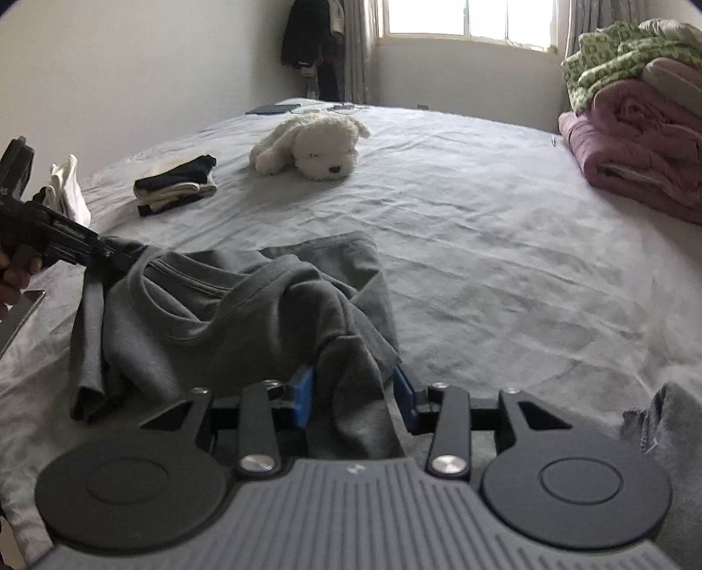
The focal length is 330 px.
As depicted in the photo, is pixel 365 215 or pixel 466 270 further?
pixel 365 215

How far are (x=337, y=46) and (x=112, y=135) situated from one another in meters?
1.74

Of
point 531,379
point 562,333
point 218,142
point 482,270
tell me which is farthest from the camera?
point 218,142

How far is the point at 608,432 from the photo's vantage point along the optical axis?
0.17 m

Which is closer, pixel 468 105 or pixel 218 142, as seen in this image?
pixel 218 142

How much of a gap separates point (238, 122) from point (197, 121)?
77.7cm

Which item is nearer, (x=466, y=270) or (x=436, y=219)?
(x=466, y=270)

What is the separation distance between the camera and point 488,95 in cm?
188.8

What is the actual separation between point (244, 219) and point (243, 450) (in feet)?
1.45

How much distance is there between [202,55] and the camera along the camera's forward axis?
1.54 m

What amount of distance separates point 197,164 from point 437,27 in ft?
7.77

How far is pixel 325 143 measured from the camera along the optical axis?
53.9 cm

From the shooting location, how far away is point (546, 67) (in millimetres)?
1542

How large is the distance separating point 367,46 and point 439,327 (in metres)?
2.54

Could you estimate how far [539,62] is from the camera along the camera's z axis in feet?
5.08

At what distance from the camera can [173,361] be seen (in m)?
0.18

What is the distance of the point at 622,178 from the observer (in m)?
0.55

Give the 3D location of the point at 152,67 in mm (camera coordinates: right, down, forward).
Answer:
(-1194, -1324, 1308)

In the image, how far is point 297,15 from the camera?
5.902 ft

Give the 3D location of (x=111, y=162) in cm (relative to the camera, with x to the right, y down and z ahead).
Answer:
(-138.3, -73.4, 137.6)

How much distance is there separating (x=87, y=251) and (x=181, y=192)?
1.009ft

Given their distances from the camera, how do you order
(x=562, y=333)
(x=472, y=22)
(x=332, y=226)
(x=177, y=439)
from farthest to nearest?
(x=472, y=22)
(x=332, y=226)
(x=562, y=333)
(x=177, y=439)

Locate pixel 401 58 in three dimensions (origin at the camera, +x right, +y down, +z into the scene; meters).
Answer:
(0.367, -1.786, 2.034)
